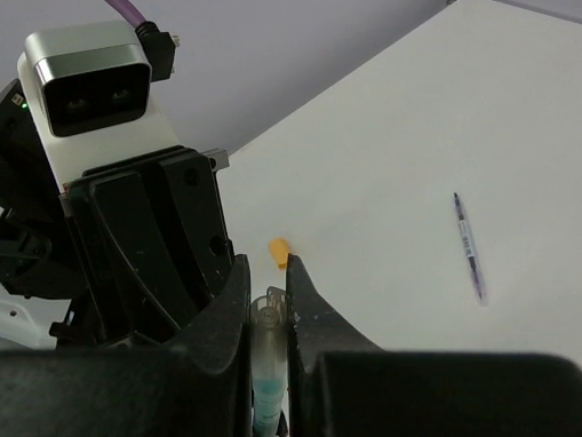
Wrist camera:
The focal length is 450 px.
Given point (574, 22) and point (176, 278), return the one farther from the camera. point (574, 22)
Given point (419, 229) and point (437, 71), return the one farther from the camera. point (437, 71)
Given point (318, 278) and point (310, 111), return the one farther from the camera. point (310, 111)
